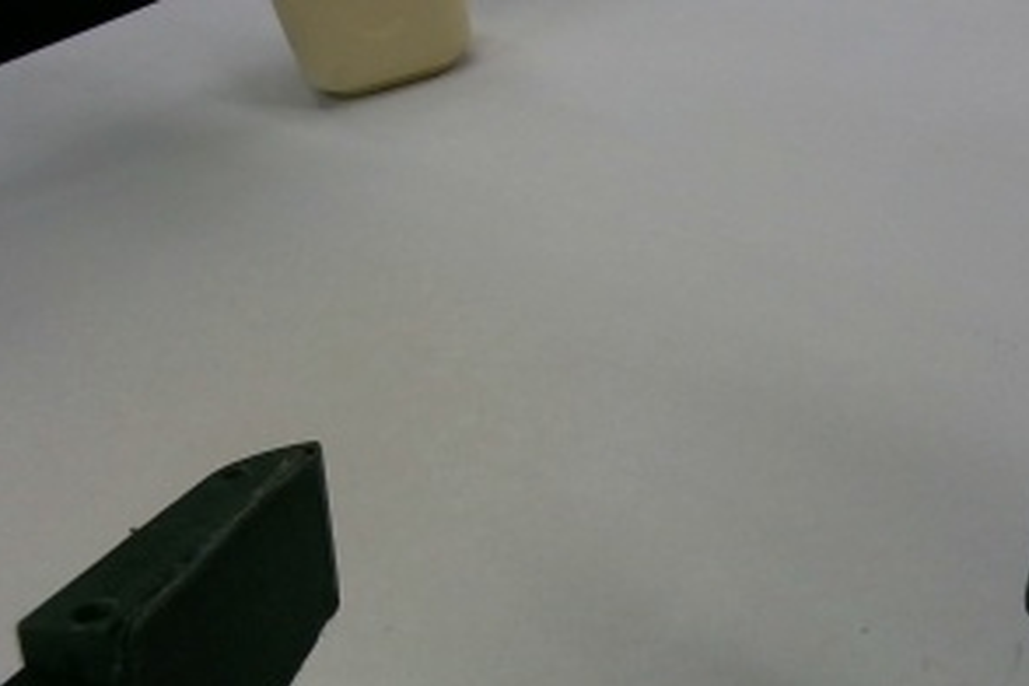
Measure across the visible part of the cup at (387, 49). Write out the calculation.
Real size ≈ 7.8 cm
Edge pixels: (292, 49), (467, 49)
Size in the image = 467 − 292 = 175 px
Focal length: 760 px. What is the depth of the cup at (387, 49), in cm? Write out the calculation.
Distance = focal length × real size ÷ size in the image = 760 × 7.8 ÷ 175 = 33.9 cm
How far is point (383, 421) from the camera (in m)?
0.203
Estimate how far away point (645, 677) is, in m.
0.146
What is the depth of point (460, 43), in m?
0.355
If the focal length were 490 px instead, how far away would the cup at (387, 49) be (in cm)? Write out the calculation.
Distance = focal length × real size ÷ size in the image = 490 × 7.8 ÷ 175 = 21.8 cm
